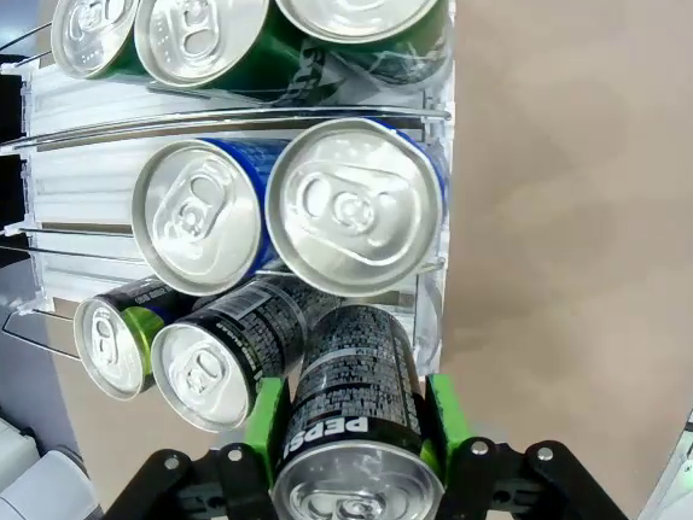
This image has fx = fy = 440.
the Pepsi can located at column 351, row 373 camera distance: 13.5 cm
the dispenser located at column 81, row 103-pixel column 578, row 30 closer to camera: Pixel column 578, row 30
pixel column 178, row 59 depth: 12.4 cm
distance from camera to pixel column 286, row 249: 12.8 cm
